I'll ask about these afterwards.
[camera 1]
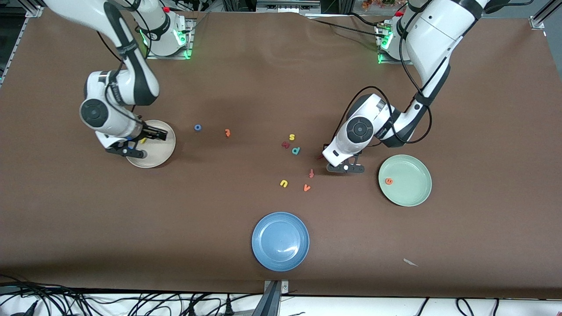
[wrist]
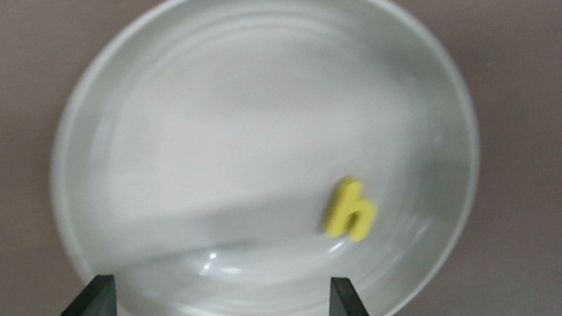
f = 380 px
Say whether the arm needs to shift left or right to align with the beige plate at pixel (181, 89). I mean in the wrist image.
Left
